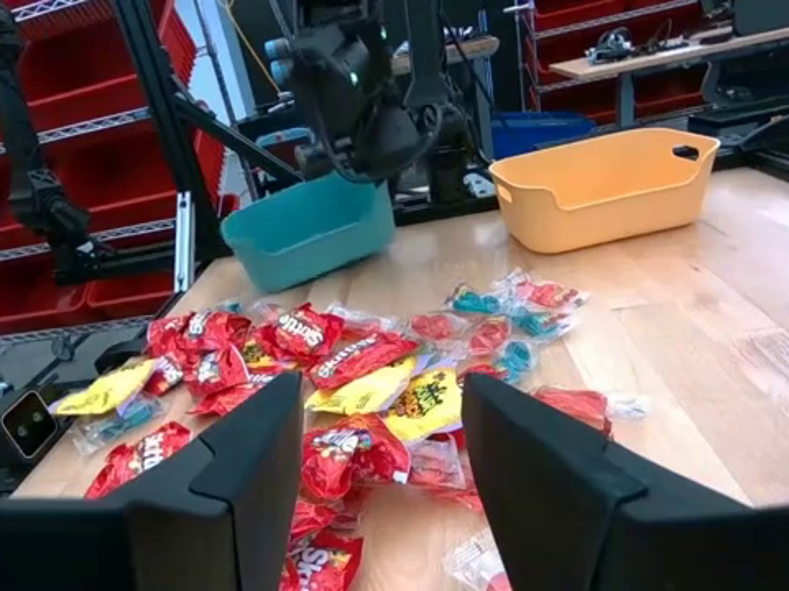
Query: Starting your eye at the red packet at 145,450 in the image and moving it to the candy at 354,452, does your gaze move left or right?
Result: Right.
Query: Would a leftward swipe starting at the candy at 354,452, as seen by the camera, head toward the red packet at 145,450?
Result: Yes.
